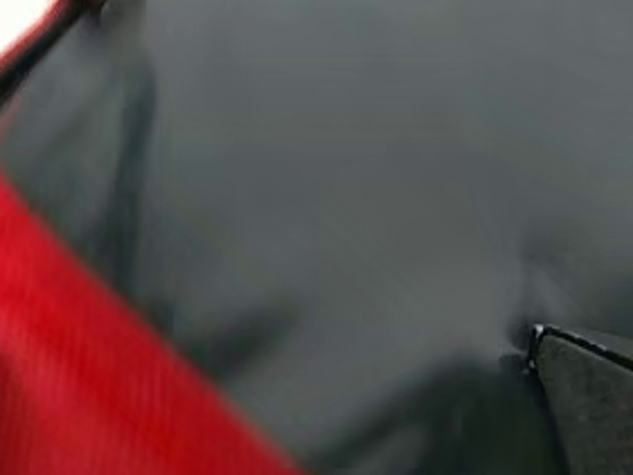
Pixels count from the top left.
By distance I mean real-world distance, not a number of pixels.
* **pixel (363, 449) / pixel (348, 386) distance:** 0.3 inches
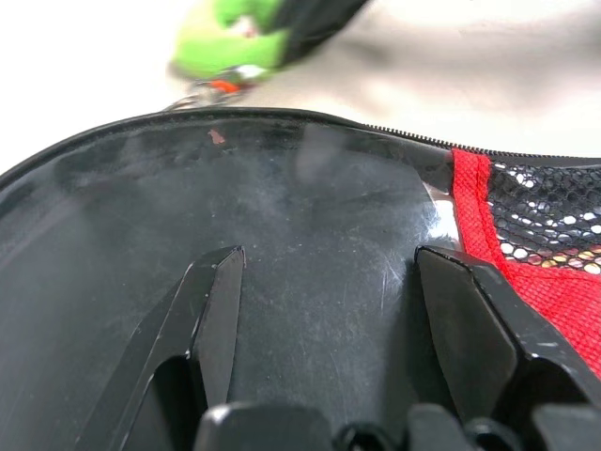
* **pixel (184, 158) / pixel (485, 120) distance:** 4.7 inches
